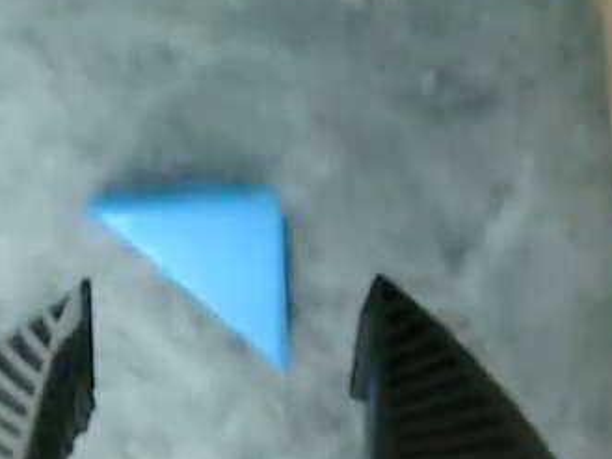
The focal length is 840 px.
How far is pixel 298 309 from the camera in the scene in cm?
15.9

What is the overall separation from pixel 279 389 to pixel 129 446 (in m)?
0.032

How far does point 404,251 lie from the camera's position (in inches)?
6.21

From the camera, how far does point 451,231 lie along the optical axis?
0.517 ft

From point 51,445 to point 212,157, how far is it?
0.064 meters

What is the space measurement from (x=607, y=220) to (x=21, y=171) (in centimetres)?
10.5

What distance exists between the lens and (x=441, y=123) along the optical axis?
150 millimetres

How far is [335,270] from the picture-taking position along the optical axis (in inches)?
6.20

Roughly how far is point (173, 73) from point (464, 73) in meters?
0.050

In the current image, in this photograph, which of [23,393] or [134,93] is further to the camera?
[134,93]

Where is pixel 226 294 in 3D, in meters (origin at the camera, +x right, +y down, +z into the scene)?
(-0.014, 0.012, 0.149)

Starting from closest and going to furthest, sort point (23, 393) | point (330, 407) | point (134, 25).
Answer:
point (23, 393)
point (134, 25)
point (330, 407)

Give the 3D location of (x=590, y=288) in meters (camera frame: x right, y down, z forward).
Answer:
(0.052, 0.011, 0.165)

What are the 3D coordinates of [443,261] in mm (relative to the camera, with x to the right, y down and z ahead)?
(25, 6, 159)

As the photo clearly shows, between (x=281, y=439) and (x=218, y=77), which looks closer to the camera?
(x=218, y=77)

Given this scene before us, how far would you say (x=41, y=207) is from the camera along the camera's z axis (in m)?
0.145

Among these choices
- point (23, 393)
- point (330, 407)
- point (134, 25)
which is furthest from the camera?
point (330, 407)

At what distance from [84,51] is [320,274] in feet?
0.193

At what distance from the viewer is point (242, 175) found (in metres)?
0.149

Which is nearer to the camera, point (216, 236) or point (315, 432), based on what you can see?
point (216, 236)

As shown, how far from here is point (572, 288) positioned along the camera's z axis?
0.541 ft

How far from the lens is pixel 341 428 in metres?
0.169

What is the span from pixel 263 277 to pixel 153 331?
0.025 metres
